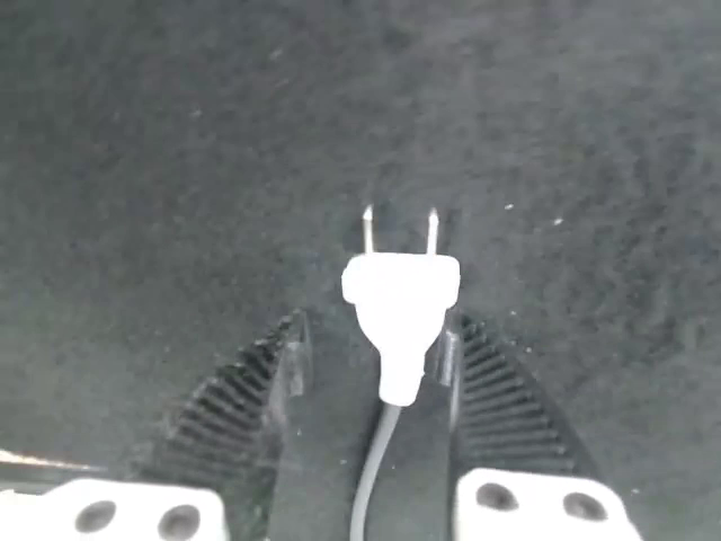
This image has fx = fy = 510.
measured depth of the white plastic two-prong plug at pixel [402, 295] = 11.2 centimeters
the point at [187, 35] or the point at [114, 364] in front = the point at [187, 35]
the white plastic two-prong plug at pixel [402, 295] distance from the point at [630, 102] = 6.0 centimeters
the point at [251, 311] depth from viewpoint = 12.1 centimeters
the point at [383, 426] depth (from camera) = 13.4 centimeters
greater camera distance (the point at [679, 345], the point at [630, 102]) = the point at [679, 345]
